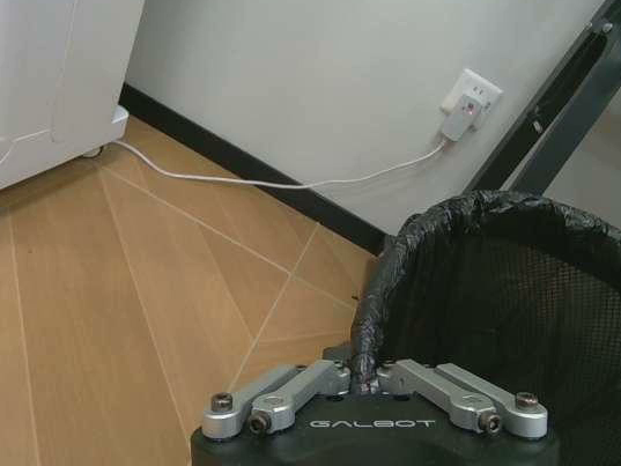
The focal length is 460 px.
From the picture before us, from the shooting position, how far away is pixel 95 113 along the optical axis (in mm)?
721

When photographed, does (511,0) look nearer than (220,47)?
Yes

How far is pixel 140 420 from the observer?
19.83 inches

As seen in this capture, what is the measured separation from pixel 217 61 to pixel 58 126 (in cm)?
38.3

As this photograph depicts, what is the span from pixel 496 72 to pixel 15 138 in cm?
76.4

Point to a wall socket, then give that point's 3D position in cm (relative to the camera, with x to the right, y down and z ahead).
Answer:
(475, 88), at (30.6, -26.8, 83.9)

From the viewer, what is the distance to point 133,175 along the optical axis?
33.87 inches

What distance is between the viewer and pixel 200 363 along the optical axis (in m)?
0.60

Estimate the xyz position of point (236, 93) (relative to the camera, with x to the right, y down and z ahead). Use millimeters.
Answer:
(-150, -285, 951)

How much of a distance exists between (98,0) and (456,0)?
0.57 meters

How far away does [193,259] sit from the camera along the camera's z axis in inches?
29.74

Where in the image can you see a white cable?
(289, 186)

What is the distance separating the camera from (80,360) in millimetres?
529

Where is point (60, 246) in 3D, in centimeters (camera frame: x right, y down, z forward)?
(-34.9, 2.0, 65.3)

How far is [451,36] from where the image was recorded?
81.9 centimetres

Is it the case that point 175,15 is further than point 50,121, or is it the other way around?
point 175,15

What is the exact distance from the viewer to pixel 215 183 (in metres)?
0.96

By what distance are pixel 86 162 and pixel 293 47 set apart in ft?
1.42

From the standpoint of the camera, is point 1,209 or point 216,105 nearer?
point 1,209
